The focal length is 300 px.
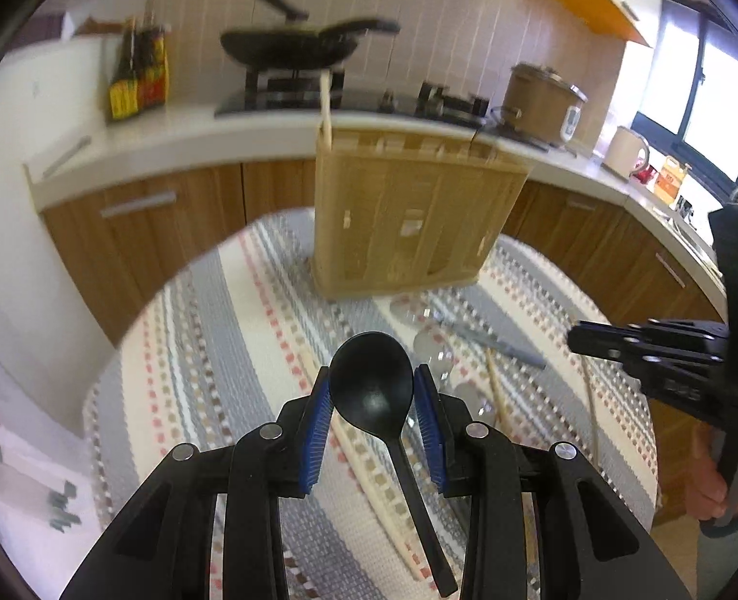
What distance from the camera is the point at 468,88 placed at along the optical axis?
0.859 metres

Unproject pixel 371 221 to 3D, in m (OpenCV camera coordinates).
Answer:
(0.002, -0.061, 0.224)

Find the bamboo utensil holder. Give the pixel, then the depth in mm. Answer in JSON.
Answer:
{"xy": [410, 223], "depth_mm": 234}

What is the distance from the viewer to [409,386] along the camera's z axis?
0.372ft

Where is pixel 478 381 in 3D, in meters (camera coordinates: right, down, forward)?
(0.094, 0.070, 0.239)

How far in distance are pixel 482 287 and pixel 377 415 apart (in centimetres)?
25.5

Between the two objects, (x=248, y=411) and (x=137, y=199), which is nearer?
(x=248, y=411)

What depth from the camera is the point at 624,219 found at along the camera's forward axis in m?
0.670

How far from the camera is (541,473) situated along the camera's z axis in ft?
0.199

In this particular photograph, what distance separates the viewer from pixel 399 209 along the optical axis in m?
0.221

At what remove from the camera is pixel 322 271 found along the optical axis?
26.2 cm

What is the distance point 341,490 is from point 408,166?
225 millimetres

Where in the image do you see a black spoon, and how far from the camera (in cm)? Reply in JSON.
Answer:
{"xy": [376, 383], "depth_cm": 11.2}

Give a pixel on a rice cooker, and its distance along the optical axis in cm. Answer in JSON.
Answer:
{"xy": [546, 102], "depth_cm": 63.4}

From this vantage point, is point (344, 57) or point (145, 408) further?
point (344, 57)

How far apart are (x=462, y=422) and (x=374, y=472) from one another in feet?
0.413

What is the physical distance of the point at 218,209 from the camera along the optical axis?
40.4 centimetres

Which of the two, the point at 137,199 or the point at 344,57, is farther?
the point at 344,57

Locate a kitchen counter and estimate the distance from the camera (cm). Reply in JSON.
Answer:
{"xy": [183, 136], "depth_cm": 29.2}

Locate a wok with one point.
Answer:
(299, 44)

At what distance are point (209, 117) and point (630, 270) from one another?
116.4 cm

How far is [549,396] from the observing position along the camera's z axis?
9.23 inches

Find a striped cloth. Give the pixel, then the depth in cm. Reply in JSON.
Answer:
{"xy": [231, 320], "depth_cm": 24.8}
